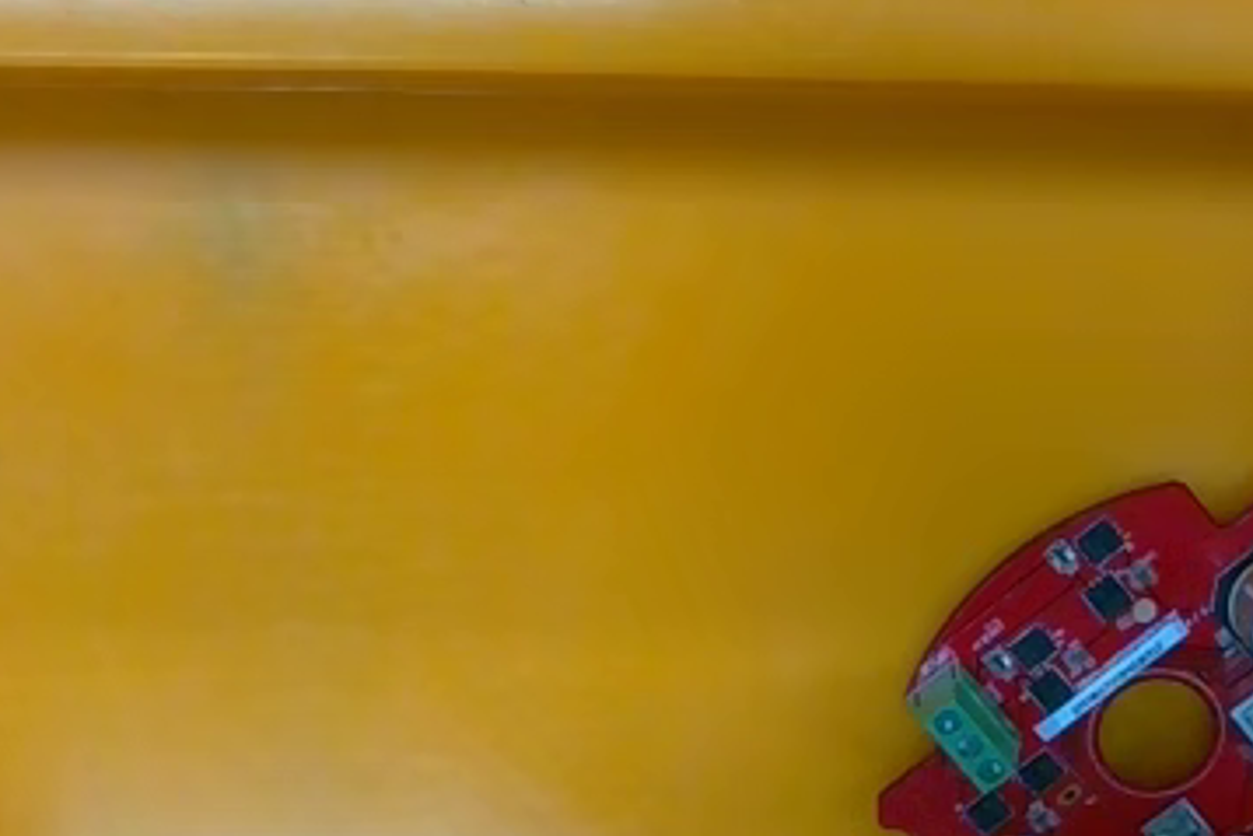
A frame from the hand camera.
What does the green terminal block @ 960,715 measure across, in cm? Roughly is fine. 1
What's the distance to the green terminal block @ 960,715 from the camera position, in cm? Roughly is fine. 21
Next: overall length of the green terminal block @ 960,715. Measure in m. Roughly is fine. 0.02
